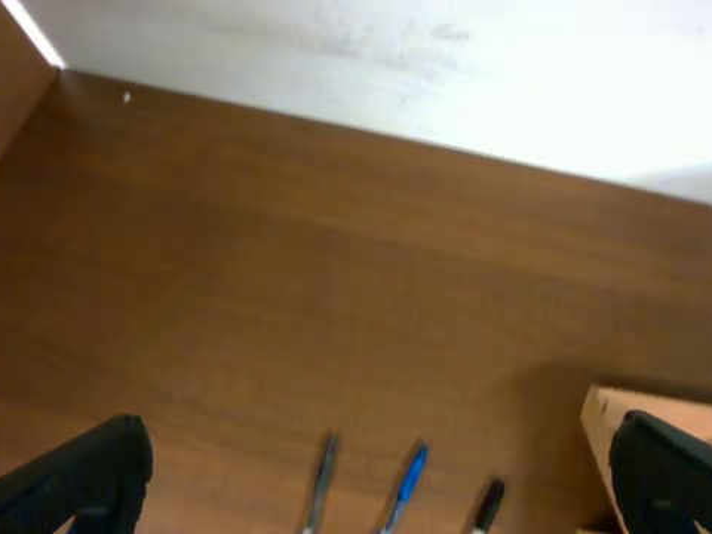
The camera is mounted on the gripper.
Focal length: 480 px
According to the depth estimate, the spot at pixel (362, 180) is 24in from the camera.
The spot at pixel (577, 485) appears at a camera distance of 18in.
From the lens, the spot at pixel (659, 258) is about 22in away.
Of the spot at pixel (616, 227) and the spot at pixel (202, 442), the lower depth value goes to the spot at pixel (202, 442).
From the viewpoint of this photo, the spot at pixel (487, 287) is 22in away.
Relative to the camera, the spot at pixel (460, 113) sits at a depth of 23in.
